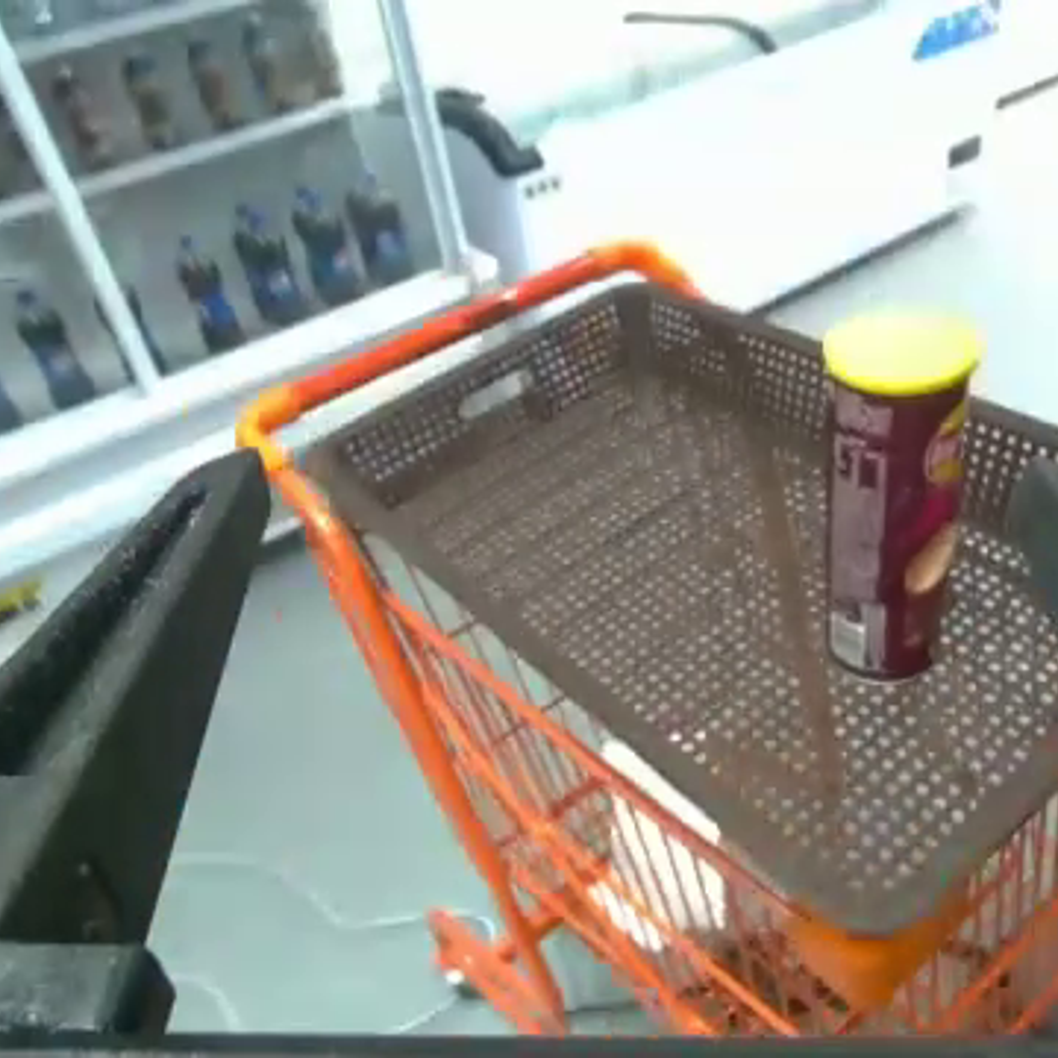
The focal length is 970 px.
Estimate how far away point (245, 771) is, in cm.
153.6
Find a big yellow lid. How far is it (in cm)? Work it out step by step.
Position in the image: (900, 354)
Edges: (824, 354), (980, 354)
Size in pixels = 980 - 824 = 156 px
Actual size ~ 7.1 cm
Distance = focal length * actual size / size in pixels = 970 * 7.1 / 156 = 44.1 cm
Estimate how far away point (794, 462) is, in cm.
74.3
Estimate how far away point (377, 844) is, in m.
1.387
